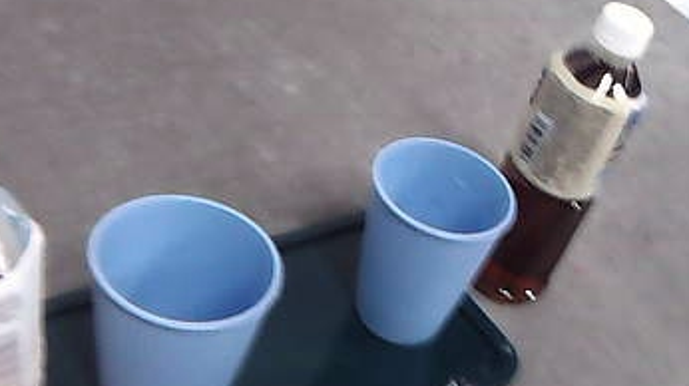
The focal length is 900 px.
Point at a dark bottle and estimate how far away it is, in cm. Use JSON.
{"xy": [590, 98], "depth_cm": 52.1}
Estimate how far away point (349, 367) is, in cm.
54.4
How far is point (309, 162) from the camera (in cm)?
67.4
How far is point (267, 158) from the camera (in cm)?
66.2
